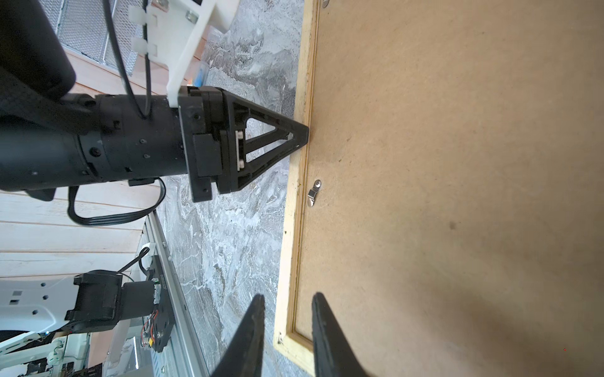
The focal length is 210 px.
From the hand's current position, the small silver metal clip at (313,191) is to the right.
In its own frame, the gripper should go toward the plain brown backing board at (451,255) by 8.8 cm right and 0.6 cm up.
